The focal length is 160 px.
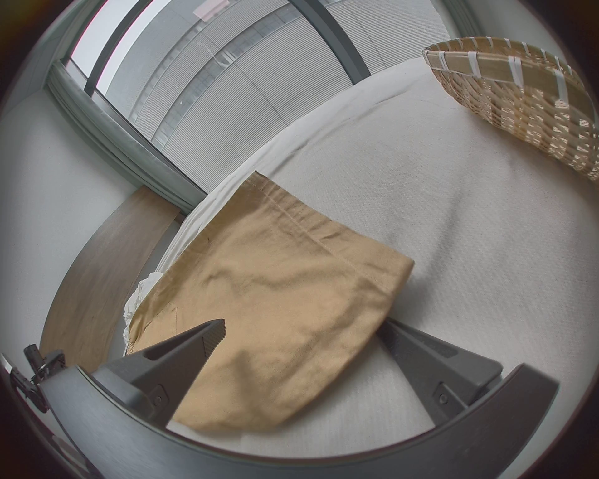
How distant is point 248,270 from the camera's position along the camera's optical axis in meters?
0.146

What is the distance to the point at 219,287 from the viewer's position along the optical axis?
0.164 meters

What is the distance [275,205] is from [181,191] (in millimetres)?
1273

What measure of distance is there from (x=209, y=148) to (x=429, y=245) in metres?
1.304

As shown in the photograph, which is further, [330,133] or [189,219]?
[189,219]

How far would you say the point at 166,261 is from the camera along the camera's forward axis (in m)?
0.634

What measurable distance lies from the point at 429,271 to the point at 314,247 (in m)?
0.074

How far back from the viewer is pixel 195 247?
0.749 feet

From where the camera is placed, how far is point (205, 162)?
1.025 metres

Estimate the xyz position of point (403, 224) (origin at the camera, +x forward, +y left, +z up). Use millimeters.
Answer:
(93, -68, 11)

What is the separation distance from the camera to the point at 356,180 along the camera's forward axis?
5.86 inches

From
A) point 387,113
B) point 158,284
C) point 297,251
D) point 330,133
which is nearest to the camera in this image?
point 297,251

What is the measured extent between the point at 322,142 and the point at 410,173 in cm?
20.8

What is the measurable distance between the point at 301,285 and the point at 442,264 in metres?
0.086

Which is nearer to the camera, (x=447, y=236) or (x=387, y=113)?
(x=447, y=236)

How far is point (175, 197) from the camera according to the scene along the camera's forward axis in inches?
41.43

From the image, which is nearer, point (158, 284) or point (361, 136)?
point (361, 136)

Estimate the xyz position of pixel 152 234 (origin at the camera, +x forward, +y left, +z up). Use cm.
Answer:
(87.1, 100.4, 3.8)

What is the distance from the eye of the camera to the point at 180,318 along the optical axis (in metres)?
0.184

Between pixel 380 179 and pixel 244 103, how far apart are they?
3.588 feet

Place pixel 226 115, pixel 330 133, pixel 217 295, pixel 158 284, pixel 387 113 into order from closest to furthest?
1. pixel 217 295
2. pixel 387 113
3. pixel 158 284
4. pixel 330 133
5. pixel 226 115

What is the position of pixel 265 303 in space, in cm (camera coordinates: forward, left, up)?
(11.5, 2.5, -4.7)

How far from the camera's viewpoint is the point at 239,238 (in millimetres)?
189
